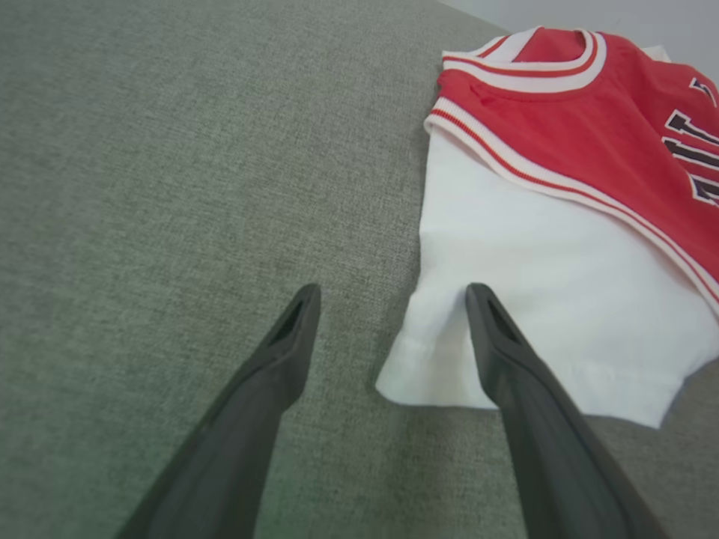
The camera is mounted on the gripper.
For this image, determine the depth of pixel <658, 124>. 19.6 cm
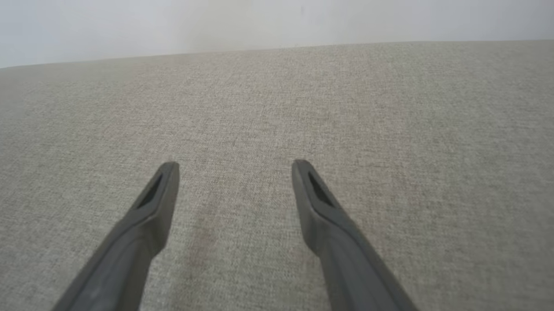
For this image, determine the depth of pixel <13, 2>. 47.6 cm
